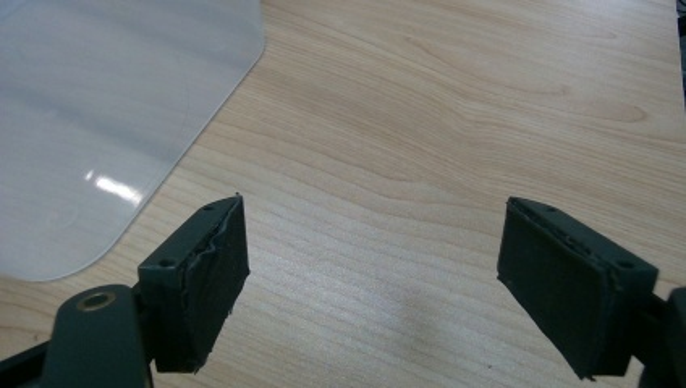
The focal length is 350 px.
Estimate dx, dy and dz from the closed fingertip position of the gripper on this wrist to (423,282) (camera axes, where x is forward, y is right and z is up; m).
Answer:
(0.030, 0.024, -0.027)

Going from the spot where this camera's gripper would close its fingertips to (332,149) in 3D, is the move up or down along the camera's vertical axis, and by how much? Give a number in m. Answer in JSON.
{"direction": "up", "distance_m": 0.030}

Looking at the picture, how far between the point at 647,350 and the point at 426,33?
199 millimetres

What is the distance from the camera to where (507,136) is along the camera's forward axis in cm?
18.0

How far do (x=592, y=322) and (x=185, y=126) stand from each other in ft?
0.571

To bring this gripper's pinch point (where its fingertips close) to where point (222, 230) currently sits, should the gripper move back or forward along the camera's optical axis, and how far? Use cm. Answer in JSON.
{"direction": "back", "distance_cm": 3.3}

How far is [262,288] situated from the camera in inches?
5.44

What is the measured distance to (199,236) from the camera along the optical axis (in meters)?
0.072

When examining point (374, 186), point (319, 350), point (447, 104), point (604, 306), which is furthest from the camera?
point (447, 104)

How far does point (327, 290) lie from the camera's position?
5.47 inches

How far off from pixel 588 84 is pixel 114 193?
255mm

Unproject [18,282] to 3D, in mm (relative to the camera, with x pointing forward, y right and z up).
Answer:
(135, -125, -34)

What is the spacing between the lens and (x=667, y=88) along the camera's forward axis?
0.665 ft

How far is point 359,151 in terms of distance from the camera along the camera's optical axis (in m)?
0.171

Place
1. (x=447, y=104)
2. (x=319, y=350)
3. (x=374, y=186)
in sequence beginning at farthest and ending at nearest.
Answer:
(x=447, y=104) > (x=374, y=186) > (x=319, y=350)

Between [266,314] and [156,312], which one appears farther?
[266,314]

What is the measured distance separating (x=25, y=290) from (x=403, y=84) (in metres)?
0.193

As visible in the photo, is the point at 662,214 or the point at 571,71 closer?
the point at 662,214

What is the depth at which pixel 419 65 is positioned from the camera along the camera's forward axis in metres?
0.201

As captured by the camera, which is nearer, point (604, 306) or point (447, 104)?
point (604, 306)

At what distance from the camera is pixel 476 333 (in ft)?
0.440

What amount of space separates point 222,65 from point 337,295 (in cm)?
14.0

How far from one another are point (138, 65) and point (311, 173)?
11.8 cm

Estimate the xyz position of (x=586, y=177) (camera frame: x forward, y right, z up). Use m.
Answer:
(0.171, 0.120, 0.009)

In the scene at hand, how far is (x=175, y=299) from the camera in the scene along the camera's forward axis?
0.063m

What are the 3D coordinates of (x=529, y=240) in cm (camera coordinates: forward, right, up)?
(8.2, 4.4, -1.1)

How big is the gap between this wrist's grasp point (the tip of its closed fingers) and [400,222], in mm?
45
